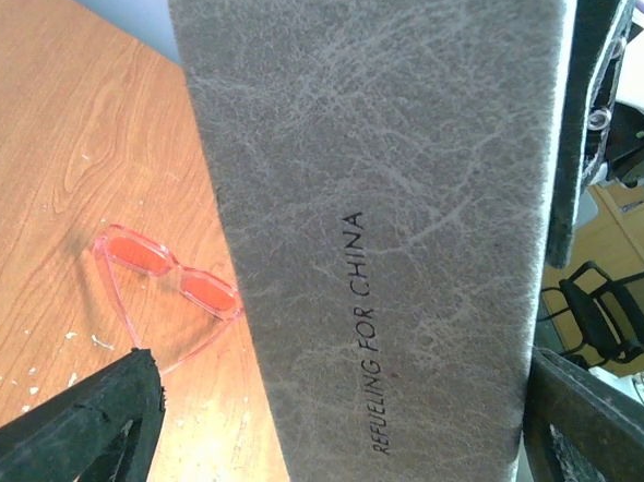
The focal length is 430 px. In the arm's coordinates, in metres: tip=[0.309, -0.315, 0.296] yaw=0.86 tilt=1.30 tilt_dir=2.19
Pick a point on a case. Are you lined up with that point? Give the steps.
Case: at (390, 199)
Going straight down, the gripper lands at: (337, 377)
Offset right in the picture ≈ -0.019 m (measured in the arm's xy plane; from this camera angle, the point appears right of the landing spot)
Offset up in the picture ≈ 0.014 m
Picture right, in the arm's axes = (cos(yaw), sin(yaw)) = (cos(0.86), sin(0.86)) = (0.652, 0.758)
Picture up, in the arm's axes = (-sin(yaw), cos(yaw)) = (-0.758, 0.652)
Move = offset right × picture right + offset up × picture up = -0.019 × (0.652, 0.758) + 0.014 × (-0.758, 0.652) = (-0.023, -0.005) m
Goal = tip + move = (0.309, -0.315) + (-0.023, -0.005) = (0.286, -0.320) m
Distance to move = √((-0.023)² + (-0.005)²) = 0.024 m
Lined up (within 0.02 m)? 0.024 ≥ 0.02, so no
